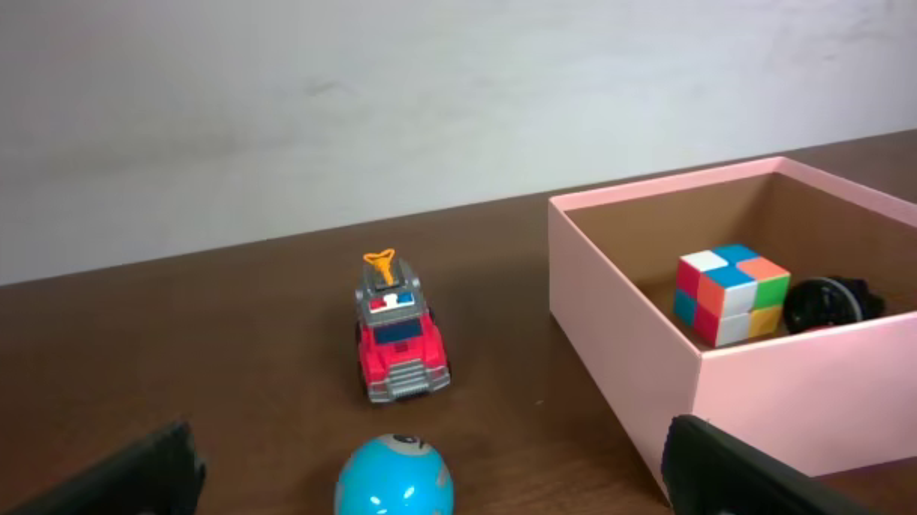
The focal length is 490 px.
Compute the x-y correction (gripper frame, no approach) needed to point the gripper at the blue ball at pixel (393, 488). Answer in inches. To line the gripper up with the blue ball at pixel (393, 488) in its own frame, it should move 0.7 in to the left and 4.6 in down.
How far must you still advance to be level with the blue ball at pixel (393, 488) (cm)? Approx. 8.9 cm.
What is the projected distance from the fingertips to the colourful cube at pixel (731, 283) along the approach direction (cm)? 22.2 cm along the approach axis.
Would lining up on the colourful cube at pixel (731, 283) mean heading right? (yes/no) yes
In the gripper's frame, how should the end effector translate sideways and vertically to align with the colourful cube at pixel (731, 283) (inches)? Move 7.9 in to the right and 3.1 in down.
